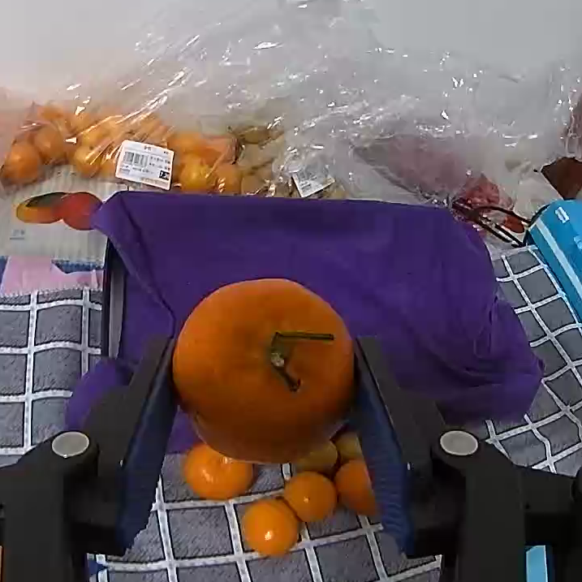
If the large stemmed mandarin at (x=264, y=352) stays put, which way does the purple towel at (x=403, y=275) go to reach it, right or left? Left
Is the large stemmed mandarin at (x=264, y=352) wider than 2 inches in width? Write 1 for yes and 0 for no. 0
Is the large stemmed mandarin at (x=264, y=352) a place that the purple towel at (x=403, y=275) reaches by moving closer to the camera or farther from the camera? Closer
